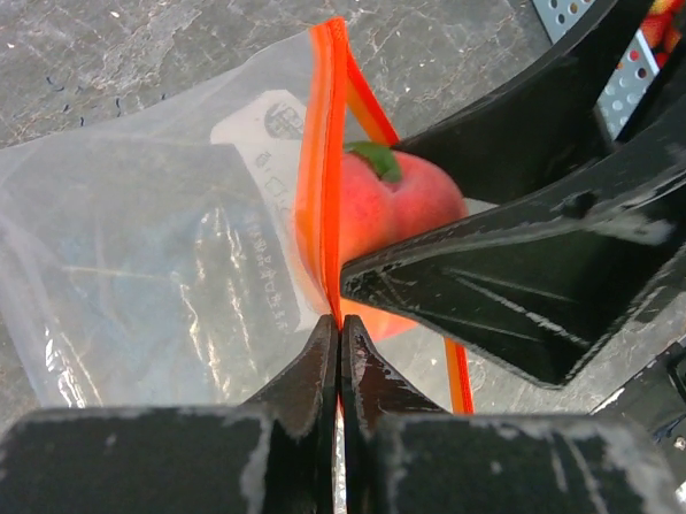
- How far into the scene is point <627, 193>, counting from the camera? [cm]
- 9.9 centimetres
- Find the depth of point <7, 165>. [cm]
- 30.5 centimetres
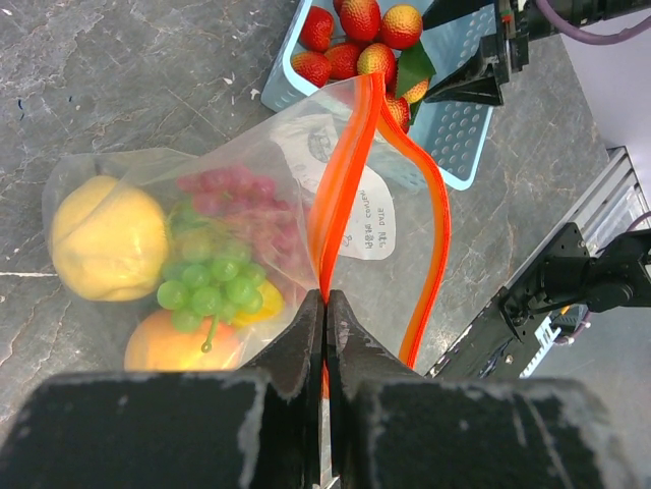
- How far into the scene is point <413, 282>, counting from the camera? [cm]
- 44.7 centimetres
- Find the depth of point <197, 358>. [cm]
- 26.3 centimetres
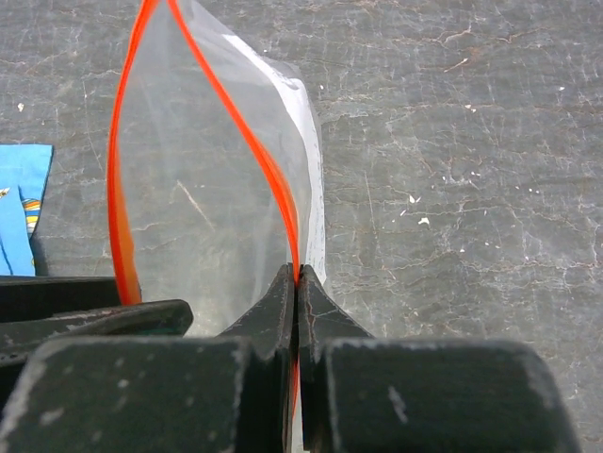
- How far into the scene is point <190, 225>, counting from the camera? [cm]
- 36.5 centimetres
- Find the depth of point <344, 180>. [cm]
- 37.7 centimetres
